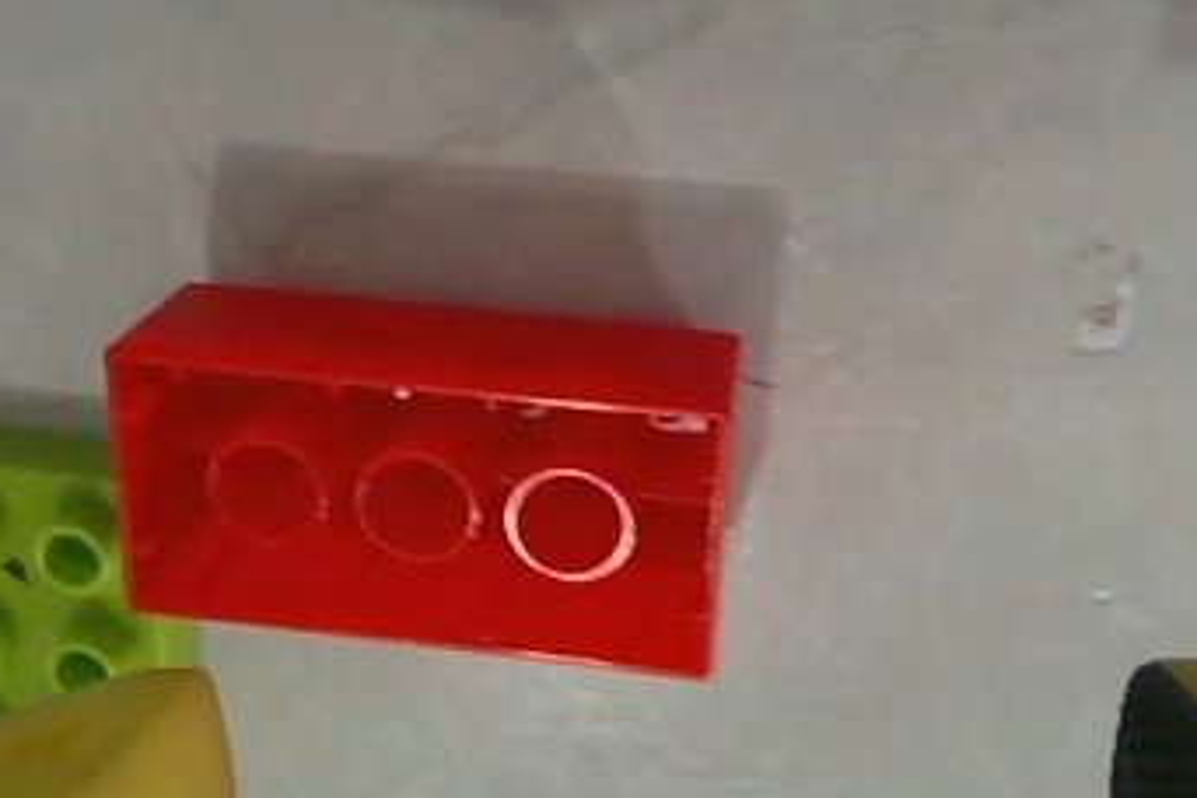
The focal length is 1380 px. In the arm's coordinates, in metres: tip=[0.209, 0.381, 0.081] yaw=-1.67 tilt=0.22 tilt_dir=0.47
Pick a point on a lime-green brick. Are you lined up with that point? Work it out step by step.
Lime-green brick: at (12, 505)
Spot straight below the gripper: (723, 458)
Offset right in the image: about -0.085 m
Offset up in the image: about -0.016 m
Image right, in the arm's axes = (cos(yaw), sin(yaw)) = (cos(-1.67), sin(-1.67)) = (-0.099, -0.995)
Image up, in the arm's axes = (-sin(yaw), cos(yaw)) = (0.995, -0.099)
Move = offset right * image right + offset up * image up = -0.085 * (-0.099, -0.995) + (-0.016) * (0.995, -0.099) = (-0.008, 0.086) m
Goal = tip + move = (0.209, 0.381) + (-0.008, 0.086) = (0.201, 0.467) m
Distance to move = sqrt((-0.008)^2 + 0.086^2) = 0.086 m
Lined up (within 0.02 m)? 0.086 >= 0.02, so no
